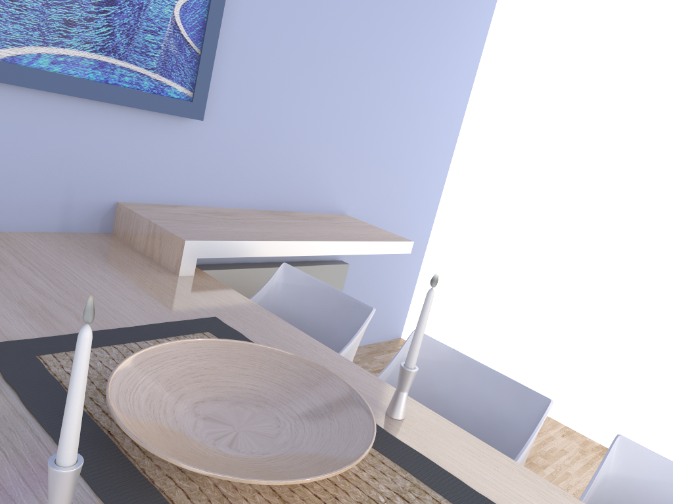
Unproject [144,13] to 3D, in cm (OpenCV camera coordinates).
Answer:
(-63, -79, 193)

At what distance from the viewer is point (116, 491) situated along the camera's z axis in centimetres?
87

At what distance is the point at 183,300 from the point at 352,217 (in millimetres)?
1520

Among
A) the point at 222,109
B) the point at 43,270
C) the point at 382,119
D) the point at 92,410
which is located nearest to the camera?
the point at 92,410

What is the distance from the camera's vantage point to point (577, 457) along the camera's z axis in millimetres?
2903

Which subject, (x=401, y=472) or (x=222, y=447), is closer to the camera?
(x=222, y=447)

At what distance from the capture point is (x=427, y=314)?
1267mm

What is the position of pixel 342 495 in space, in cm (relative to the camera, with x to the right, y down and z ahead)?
(1, 42, 100)

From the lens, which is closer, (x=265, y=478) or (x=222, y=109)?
(x=265, y=478)

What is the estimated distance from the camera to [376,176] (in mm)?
3200

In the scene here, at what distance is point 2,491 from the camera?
2.71 feet

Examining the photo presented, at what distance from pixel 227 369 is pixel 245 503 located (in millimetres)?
364

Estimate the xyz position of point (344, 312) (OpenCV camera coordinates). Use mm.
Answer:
(27, 200, 1941)

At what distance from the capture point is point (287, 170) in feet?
8.90

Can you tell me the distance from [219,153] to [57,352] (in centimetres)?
134

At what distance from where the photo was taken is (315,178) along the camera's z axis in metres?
2.86

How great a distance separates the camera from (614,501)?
1.34 meters

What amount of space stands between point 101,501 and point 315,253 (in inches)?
61.0

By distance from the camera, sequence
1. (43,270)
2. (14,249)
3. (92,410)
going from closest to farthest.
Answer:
(92,410) → (43,270) → (14,249)

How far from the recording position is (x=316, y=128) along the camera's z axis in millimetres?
2757

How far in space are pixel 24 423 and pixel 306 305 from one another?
3.76ft

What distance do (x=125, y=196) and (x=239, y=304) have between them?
2.39ft

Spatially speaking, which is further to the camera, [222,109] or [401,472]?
[222,109]
